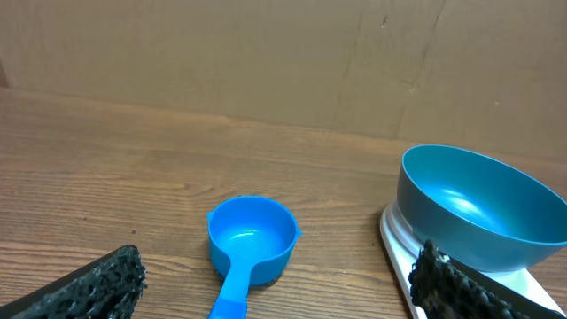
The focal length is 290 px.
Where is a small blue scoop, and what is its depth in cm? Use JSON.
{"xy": [254, 233], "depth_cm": 31.8}
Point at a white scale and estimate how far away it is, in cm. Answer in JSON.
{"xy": [402, 244], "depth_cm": 31.6}
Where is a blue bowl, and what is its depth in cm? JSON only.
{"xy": [477, 207], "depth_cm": 36.5}
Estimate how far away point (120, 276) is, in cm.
8.3
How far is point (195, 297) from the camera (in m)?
0.256
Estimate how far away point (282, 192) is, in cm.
41.0
